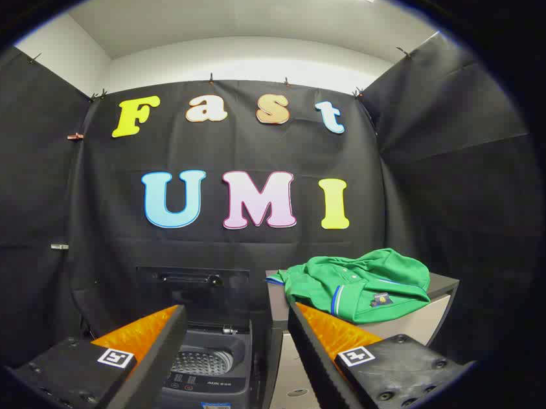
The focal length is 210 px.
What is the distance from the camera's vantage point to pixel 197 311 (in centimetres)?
51.2

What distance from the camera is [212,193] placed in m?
0.955

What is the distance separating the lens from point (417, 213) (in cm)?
91.4

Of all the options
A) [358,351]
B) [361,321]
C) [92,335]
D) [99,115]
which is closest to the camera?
[358,351]

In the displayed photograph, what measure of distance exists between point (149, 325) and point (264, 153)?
1.047m

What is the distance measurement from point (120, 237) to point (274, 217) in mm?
761

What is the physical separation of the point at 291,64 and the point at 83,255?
195.4 cm

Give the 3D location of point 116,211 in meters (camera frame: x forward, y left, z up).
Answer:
(0.817, 0.745, -0.027)

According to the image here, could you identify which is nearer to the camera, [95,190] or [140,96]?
[95,190]

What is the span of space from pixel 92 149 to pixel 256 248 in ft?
3.623

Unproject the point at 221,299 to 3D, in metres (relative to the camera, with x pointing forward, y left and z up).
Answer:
(0.527, 0.136, -0.305)

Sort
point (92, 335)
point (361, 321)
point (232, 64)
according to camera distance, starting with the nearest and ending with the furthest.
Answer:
1. point (361, 321)
2. point (92, 335)
3. point (232, 64)

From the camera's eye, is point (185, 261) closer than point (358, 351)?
No

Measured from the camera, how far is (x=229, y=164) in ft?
3.291

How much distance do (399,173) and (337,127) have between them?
1.600ft

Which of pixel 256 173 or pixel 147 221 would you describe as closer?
pixel 147 221

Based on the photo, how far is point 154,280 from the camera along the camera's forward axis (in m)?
0.514

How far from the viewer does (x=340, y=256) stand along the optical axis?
103.9cm

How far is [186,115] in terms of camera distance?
1.001 m

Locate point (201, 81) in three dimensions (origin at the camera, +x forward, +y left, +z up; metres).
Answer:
(1.071, 0.404, 0.904)

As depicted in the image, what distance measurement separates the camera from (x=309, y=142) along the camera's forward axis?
45.01 inches

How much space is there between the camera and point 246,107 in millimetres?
1096

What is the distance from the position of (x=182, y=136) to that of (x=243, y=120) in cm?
34.4
